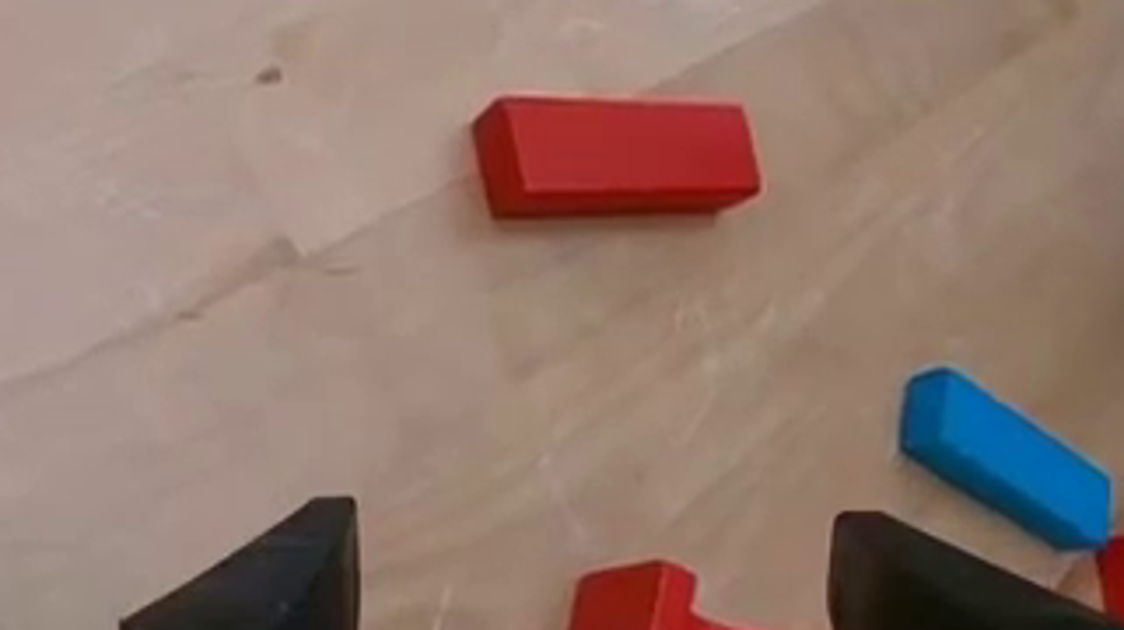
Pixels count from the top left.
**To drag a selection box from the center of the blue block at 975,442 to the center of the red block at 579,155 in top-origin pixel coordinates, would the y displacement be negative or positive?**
Negative.

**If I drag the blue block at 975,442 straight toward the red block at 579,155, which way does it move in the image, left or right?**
Left.

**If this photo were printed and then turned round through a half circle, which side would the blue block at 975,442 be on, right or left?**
Left.

